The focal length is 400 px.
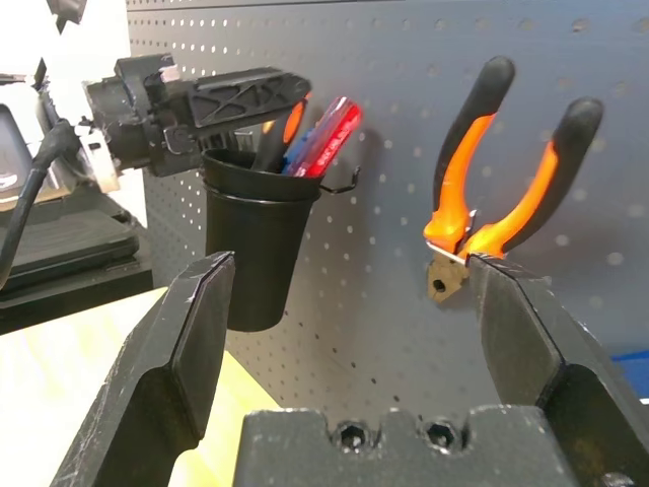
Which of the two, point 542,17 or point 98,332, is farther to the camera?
point 98,332

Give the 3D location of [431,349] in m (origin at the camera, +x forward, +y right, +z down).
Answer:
(0.288, 0.081, 0.078)

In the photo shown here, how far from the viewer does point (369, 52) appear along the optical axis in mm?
271

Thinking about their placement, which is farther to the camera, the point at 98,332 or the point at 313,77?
the point at 98,332

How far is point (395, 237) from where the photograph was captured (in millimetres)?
291

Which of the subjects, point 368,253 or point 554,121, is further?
point 368,253

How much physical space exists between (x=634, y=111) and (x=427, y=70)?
110 millimetres

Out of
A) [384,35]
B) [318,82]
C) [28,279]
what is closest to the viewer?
[384,35]

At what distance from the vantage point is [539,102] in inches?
7.94

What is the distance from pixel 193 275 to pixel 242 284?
0.169 metres

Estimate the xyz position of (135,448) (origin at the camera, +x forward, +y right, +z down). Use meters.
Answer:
(0.073, -0.034, 0.038)

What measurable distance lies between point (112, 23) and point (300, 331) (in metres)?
0.529

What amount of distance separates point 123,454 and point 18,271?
37.35 inches

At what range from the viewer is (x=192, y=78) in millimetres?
463

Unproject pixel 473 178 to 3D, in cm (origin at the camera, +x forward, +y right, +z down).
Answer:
(23.7, 9.1, -3.7)

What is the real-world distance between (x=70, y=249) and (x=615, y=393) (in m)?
1.017

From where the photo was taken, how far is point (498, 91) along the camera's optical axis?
0.507ft

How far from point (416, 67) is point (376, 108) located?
0.129 ft

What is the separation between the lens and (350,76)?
0.947 ft

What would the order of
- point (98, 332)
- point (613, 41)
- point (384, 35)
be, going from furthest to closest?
point (98, 332) → point (384, 35) → point (613, 41)

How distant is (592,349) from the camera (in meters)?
0.077

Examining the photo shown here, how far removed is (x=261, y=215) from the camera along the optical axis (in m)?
0.253

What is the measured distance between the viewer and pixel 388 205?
289mm
